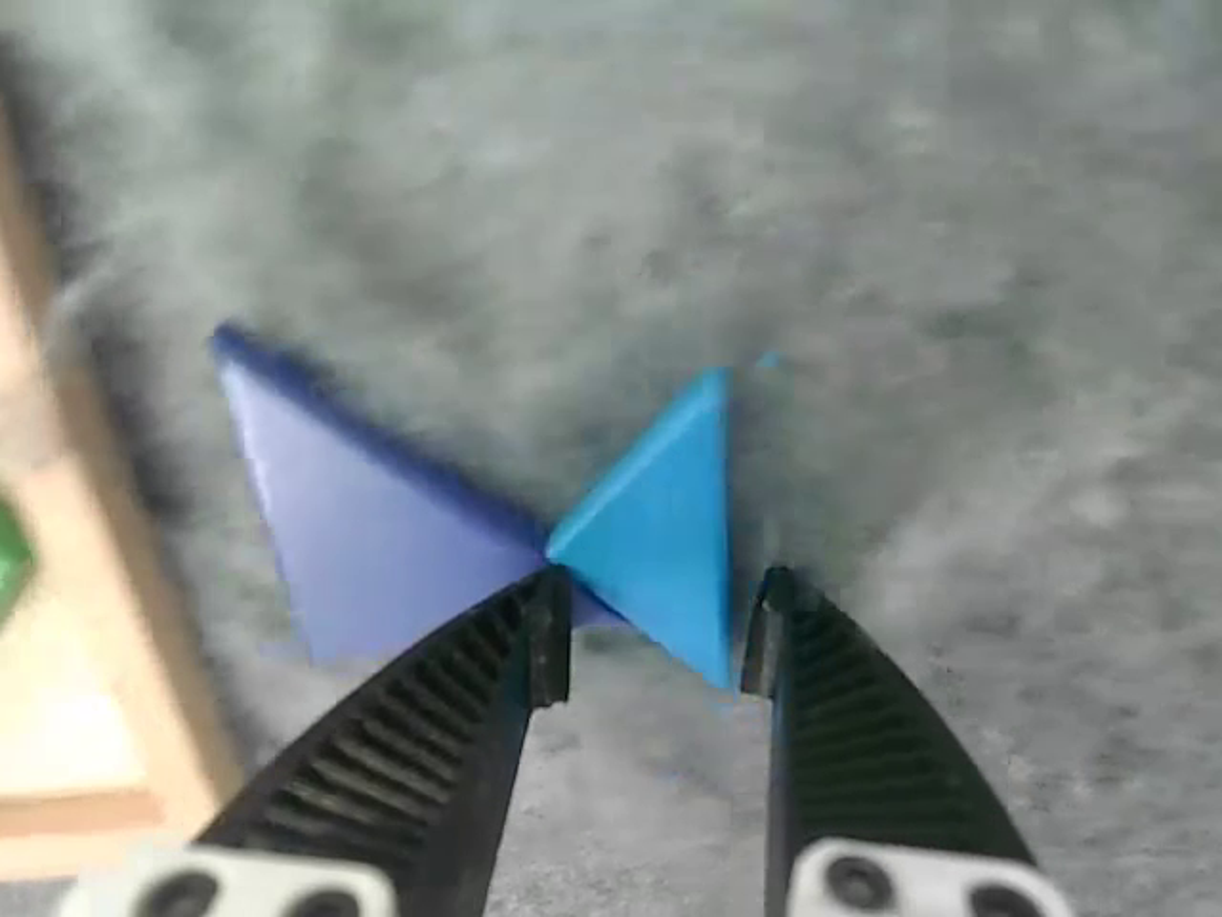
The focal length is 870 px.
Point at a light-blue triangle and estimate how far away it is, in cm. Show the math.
Location: (646, 535)
Endpoints: (554, 531), (726, 529)
Apparent span = sqrt((726 - 554)^2 + (531 - 529)^2) = 172 px
Actual span: about 2.3 cm
Distance from the camera = focal length * actual span / apparent span = 870 * 2.3 / 172 = 11.6 cm
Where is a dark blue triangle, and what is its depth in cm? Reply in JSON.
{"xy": [388, 543], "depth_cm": 12.0}
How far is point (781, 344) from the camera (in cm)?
11.2
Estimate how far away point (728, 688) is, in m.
0.126
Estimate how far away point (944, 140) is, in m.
0.101
